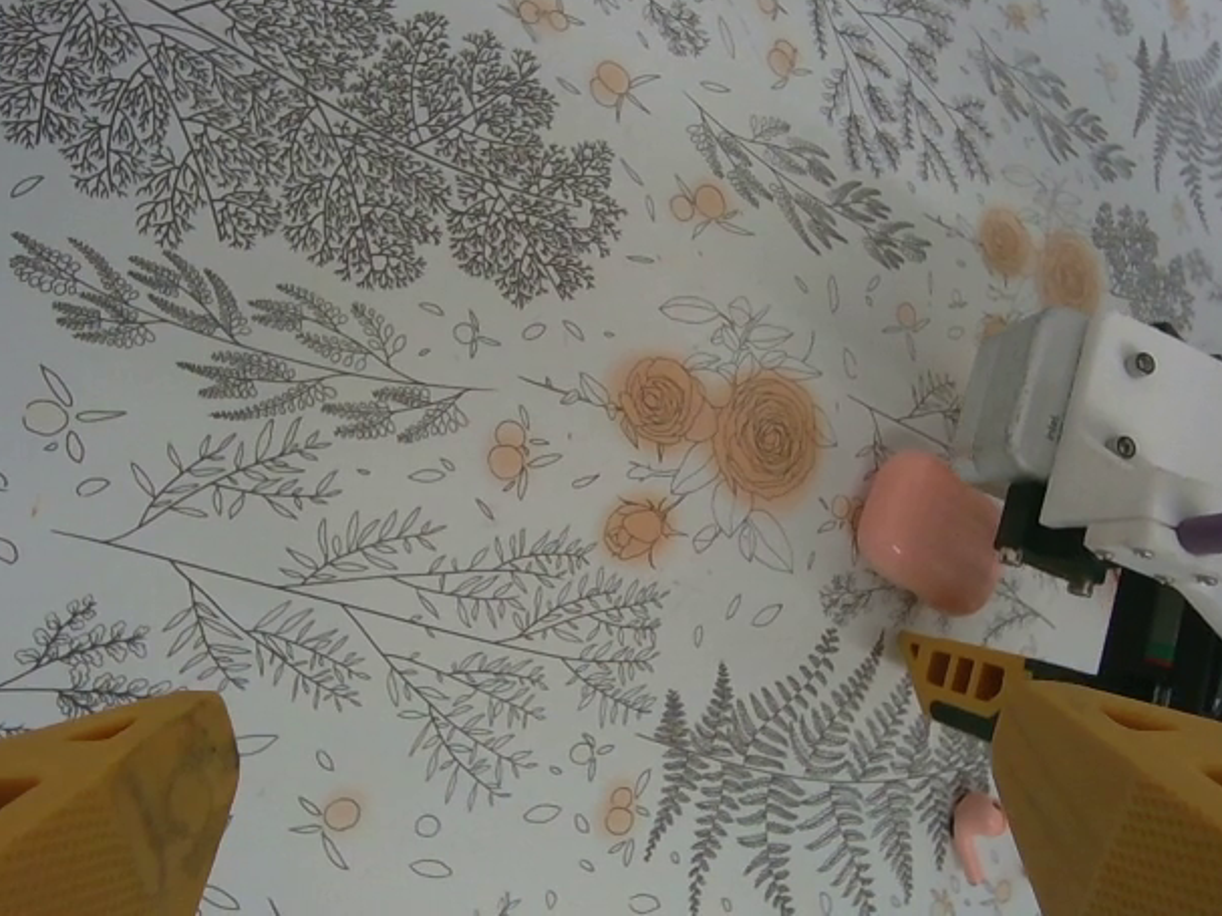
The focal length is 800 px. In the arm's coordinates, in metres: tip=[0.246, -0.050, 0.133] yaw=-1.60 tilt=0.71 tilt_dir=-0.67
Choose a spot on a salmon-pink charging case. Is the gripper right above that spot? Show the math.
Salmon-pink charging case: pixel (925, 534)
Spot straight below the gripper: (394, 618)
Offset right in the picture ~ 0.168 m
Offset up in the picture ~ 0.018 m
Picture right, in the arm's axes = (cos(yaw), sin(yaw)) = (cos(-1.60), sin(-1.60)) = (-0.029, -1.000)
Picture up, in the arm's axes = (-sin(yaw), cos(yaw)) = (1.000, -0.029)
Move = offset right * picture right + offset up * picture up = 0.168 * (-0.029, -1.000) + 0.018 * (1.000, -0.029) = (0.013, -0.169) m
New position = tip + move = (0.246, -0.050) + (0.013, -0.169) = (0.259, -0.219) m
Distance to move = sqrt(0.013**2 + (-0.169)**2) = 0.169 m
Lined up (within 0.02 m)? 0.169 >= 0.02, so no
